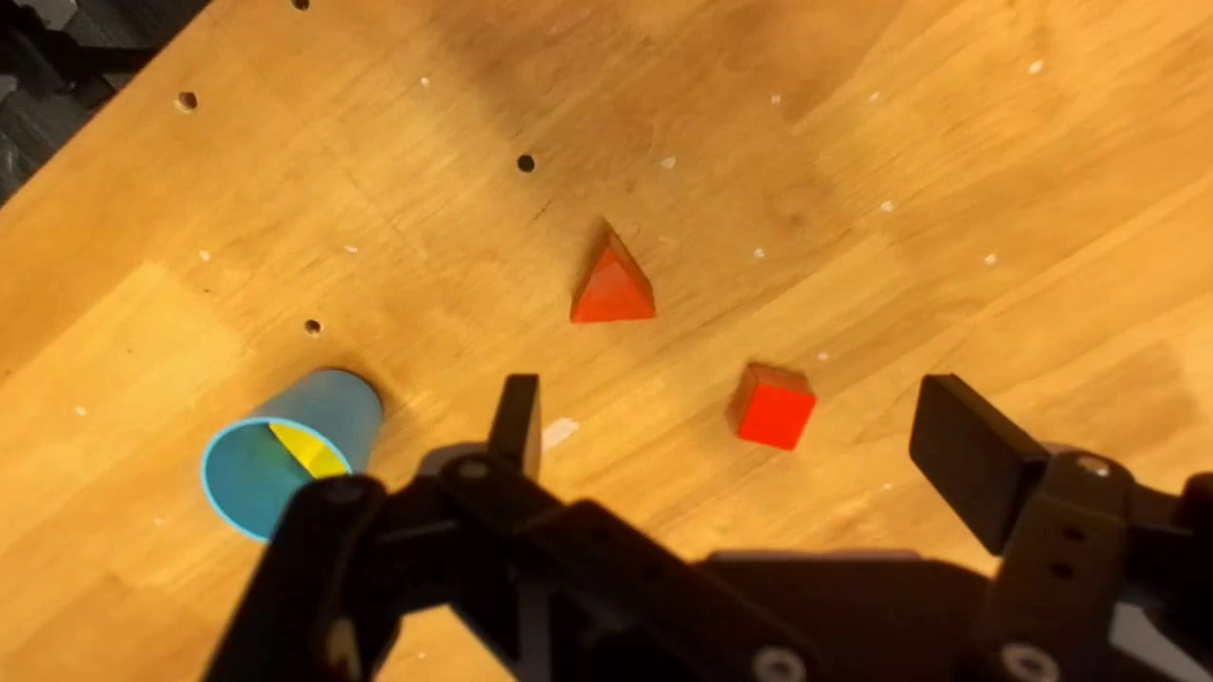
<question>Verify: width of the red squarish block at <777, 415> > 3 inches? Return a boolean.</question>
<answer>False</answer>
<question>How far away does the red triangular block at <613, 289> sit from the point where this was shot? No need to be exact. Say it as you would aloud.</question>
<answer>Fifteen inches</answer>
